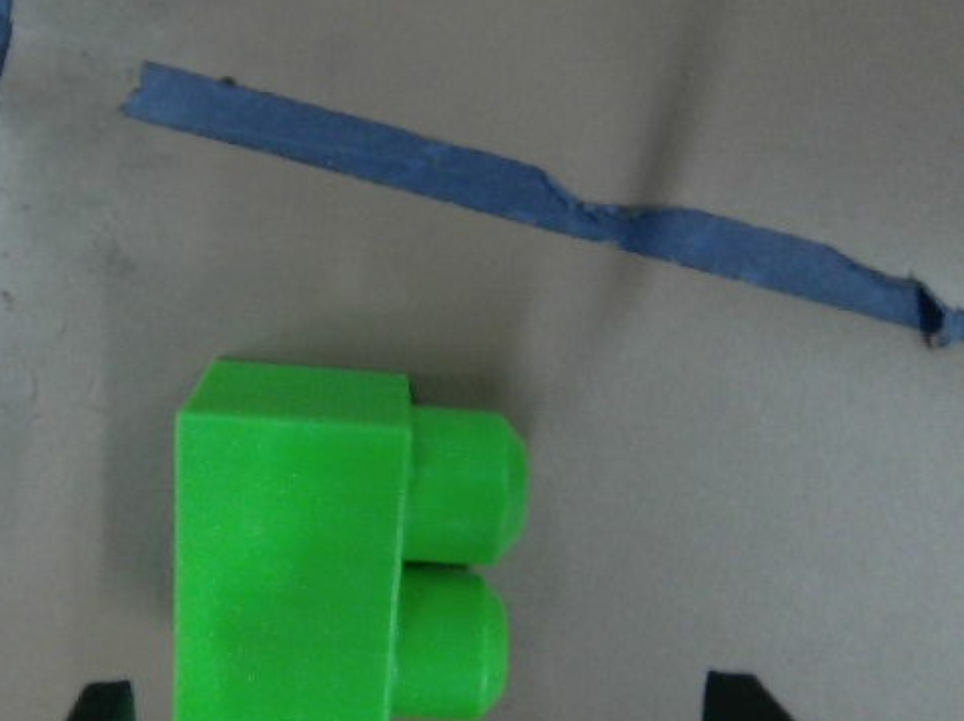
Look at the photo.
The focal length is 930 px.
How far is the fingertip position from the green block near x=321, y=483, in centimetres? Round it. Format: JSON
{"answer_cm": 4}
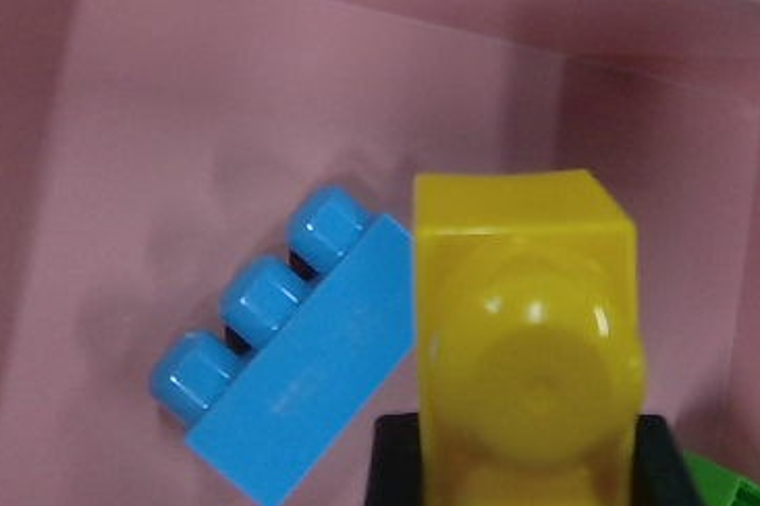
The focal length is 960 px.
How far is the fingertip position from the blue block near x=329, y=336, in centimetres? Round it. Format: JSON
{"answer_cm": 17}
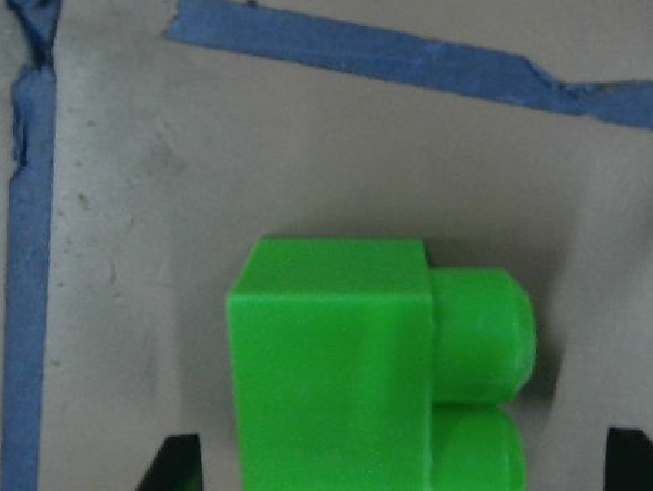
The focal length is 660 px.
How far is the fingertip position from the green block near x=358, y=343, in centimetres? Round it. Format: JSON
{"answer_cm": 5}
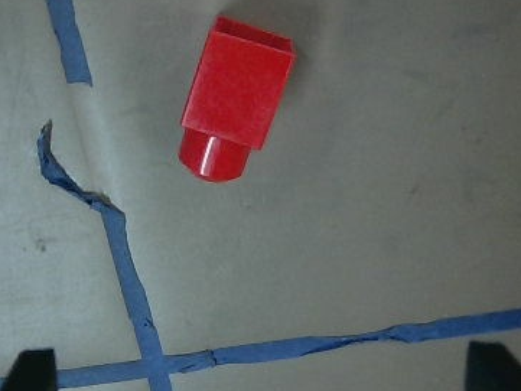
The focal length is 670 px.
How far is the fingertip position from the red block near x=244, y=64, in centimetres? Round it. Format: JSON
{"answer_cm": 10}
